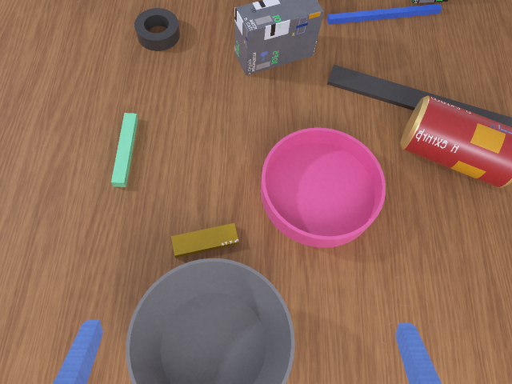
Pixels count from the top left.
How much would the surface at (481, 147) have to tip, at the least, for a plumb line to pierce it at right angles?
Approximately 38°
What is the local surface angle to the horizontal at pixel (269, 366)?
Approximately 69°
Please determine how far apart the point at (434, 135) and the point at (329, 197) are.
Approximately 13.1 centimetres
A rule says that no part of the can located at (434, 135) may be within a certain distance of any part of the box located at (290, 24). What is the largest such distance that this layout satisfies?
Approximately 15.0 centimetres
